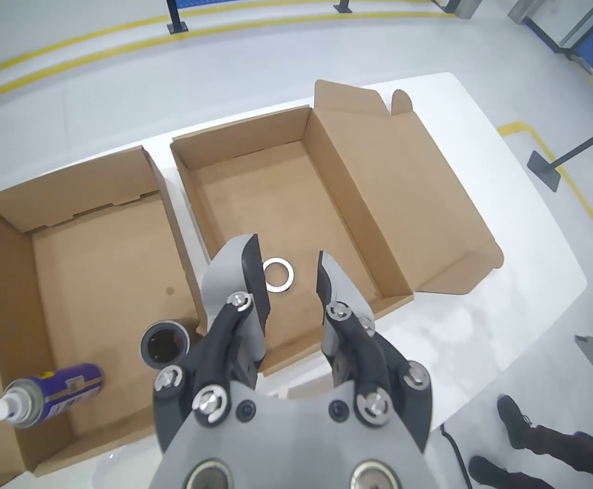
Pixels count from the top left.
Which lies at the greater depth: pixel 180,289 or pixel 439,158?
=> Pixel 439,158.
Distance to pixel 136,340 exceeds distance to pixel 329,351 by how much? [cm]
=> 18.8cm.
How far from the camera would you say pixel 85,85 is? [cm]
=> 130.2cm.
